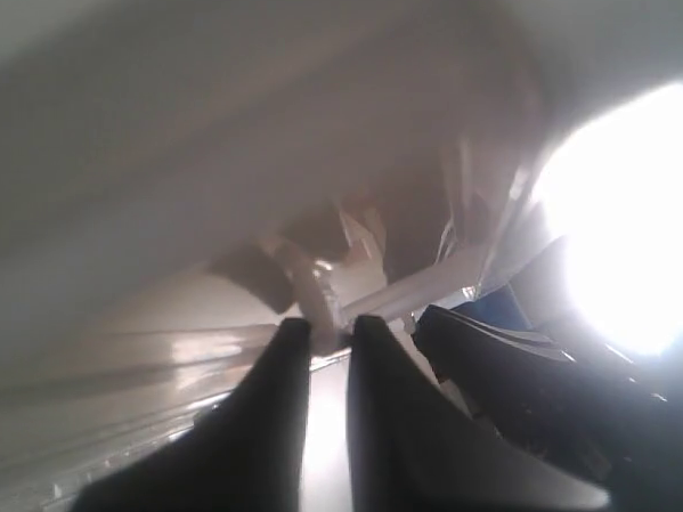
Input: Tell me the distance from the viewpoint to point (522, 471).
Output: 0.064 metres
Input: What's the camera depth reading for point (230, 450)?
Output: 0.067 metres
Input: What's the distance from my viewpoint to point (155, 468)?
Output: 0.062 metres
Input: How far does the camera sit from point (238, 453)?
Output: 0.067 metres
